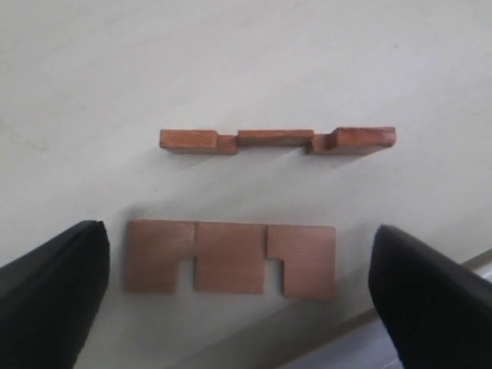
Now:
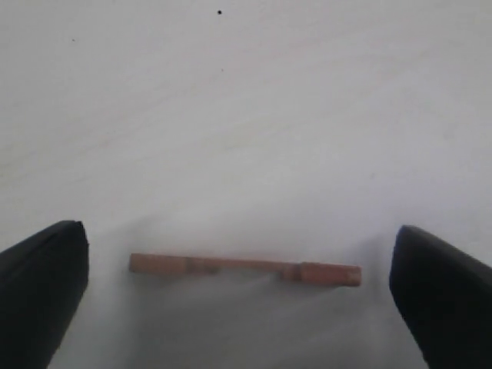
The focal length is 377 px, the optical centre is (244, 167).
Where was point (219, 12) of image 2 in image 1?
out of view
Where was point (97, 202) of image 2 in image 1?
[110, 87]
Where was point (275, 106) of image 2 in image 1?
out of view
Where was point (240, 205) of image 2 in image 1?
[266, 82]
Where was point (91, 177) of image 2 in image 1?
[100, 60]
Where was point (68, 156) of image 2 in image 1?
[69, 38]
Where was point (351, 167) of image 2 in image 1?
[382, 36]
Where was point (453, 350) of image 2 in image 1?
on the gripper
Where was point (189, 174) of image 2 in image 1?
[208, 52]
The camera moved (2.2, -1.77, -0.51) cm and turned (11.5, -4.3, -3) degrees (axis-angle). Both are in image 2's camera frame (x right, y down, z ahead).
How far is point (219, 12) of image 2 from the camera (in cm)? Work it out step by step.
Same point in image 1: out of view, so can't triangulate
Depth by eye ≈ 18.1 cm
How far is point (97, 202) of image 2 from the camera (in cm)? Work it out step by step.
Same point in image 1: (110, 87)
Lens distortion: small
With the camera's turn undone = (110, 87) rotated by (-11.5, 4.3, 3) degrees = (146, 159)
Parallax in x = 146 - 97 = 49 px
Pixels from centre = 146 - 244 = -98 px
Depth = (focal length · move right - pixels from centre · move ahead) / parallax = (377 · 2.2 - (-98) · (-0.51)) / 49 = (829.4 - 49.98) / 49 = 779.42 / 49 = 15.9 cm
